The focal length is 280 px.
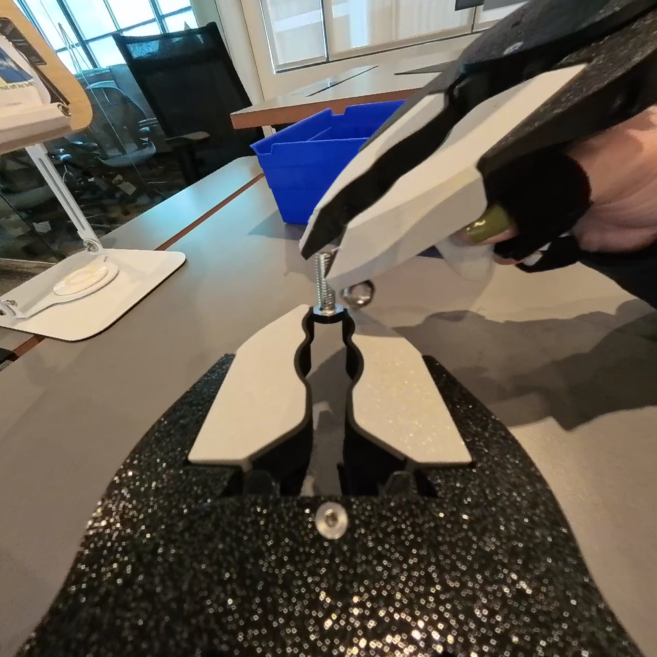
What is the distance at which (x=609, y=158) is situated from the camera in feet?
0.305

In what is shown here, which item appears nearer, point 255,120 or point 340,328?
point 340,328

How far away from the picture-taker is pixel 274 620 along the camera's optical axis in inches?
1.54

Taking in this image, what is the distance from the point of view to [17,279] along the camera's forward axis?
2.015 m

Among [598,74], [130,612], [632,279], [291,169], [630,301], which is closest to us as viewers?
[130,612]

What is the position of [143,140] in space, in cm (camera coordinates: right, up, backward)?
(-189.2, 193.1, -282.6)

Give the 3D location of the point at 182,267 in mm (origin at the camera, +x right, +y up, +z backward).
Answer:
(-192, 80, -362)

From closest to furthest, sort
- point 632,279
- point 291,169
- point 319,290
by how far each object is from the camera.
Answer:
point 319,290 → point 632,279 → point 291,169

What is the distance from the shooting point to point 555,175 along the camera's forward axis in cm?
8.5

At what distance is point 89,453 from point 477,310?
0.308 m

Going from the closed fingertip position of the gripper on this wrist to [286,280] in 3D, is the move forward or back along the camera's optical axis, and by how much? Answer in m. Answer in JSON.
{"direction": "forward", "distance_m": 0.161}

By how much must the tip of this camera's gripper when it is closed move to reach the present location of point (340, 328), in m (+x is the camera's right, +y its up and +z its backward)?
(0.011, -0.009, -0.094)

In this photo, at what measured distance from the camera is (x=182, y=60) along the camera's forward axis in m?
1.140

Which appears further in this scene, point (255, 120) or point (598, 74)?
point (255, 120)

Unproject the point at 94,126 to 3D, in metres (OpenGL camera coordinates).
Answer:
(-2.213, 1.911, -2.612)

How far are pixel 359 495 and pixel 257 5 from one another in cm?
476.8

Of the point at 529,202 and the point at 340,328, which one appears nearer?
the point at 529,202

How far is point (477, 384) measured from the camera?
7.23 inches

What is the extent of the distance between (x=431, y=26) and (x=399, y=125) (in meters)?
4.095

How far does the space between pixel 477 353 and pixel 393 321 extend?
0.068m

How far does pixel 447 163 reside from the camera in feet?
0.277

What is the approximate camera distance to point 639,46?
0.068 meters

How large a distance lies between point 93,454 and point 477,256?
259 millimetres

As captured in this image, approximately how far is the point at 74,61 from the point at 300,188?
6045 mm

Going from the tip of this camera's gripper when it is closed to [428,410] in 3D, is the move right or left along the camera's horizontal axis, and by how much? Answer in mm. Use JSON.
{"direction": "right", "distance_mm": 27}

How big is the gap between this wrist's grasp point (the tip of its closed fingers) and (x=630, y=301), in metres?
0.246

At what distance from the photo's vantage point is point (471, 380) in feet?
0.611
